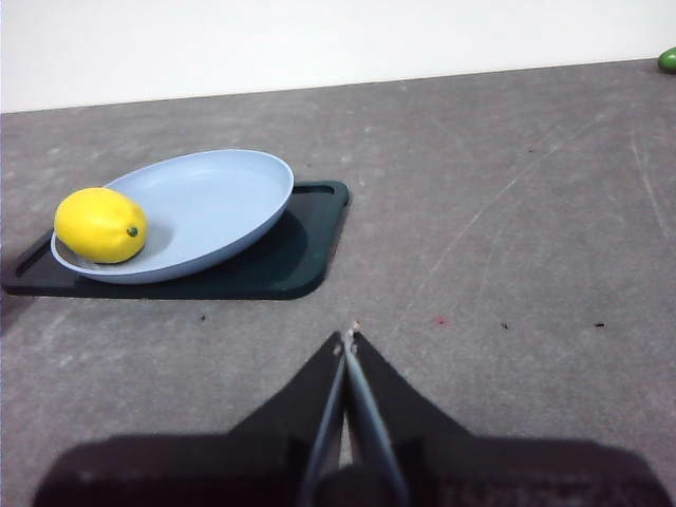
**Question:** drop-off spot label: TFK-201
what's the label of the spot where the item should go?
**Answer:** it should go to the spot labelled TFK-201.

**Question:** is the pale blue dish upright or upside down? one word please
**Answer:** upright

**Question:** camera to the lemon near 100,225 distance pls
**Answer:** approx. 35.1cm

**Question:** So how far is the point at 566,165 from the plate near 211,201?
**Answer:** approx. 33.1cm

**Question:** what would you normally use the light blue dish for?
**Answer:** it's normally used for holding or serving food.

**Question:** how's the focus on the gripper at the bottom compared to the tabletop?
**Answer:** gripper is blurrier

